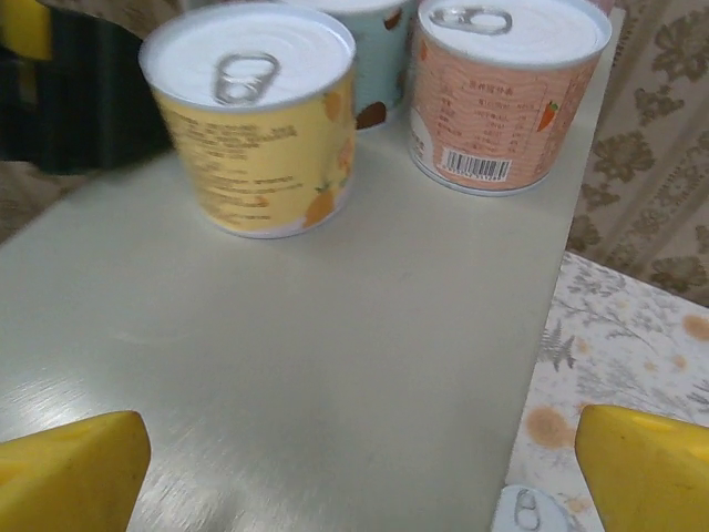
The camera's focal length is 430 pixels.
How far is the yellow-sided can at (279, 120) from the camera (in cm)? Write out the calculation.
True size ≈ 6.9 cm
Opposite edges: (165, 120), (353, 120)
Size in pixels = 353 - 165 = 188 px
Distance from the camera = focal length × true size / size in pixels = 430 × 6.9 / 188 = 15.8 cm
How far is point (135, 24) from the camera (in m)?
0.61
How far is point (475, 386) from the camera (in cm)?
14.4
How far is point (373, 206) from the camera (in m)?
0.19
